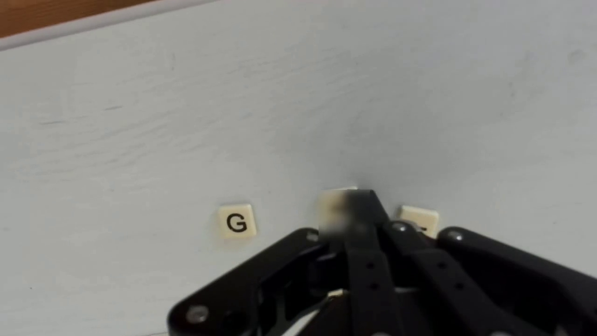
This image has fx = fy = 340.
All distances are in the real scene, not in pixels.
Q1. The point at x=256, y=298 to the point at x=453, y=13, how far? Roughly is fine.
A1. 131 mm

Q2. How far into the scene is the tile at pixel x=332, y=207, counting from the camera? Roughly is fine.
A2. 177 mm

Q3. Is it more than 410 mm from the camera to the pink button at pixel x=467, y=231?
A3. no pink button in view

